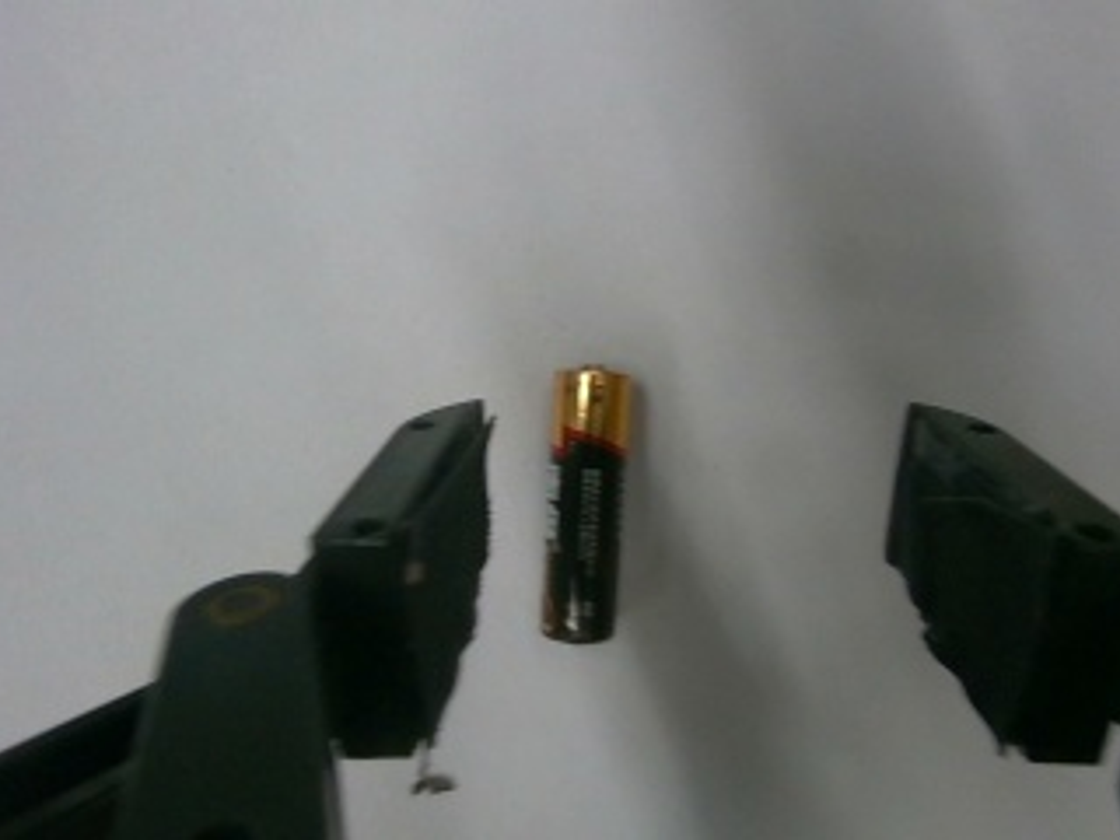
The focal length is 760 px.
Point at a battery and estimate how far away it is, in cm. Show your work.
Position in the image: (593, 390)
Edges: (574, 642), (594, 366)
Size in pixels = sqrt((594 - 574)^2 + (642 - 366)^2) = 277 px
Physical size ≈ 5.0 cm
Distance = focal length * physical size / size in pixels = 760 * 5.0 / 277 = 13.7 cm
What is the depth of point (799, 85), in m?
0.15
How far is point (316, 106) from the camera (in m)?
0.15
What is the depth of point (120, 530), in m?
0.15
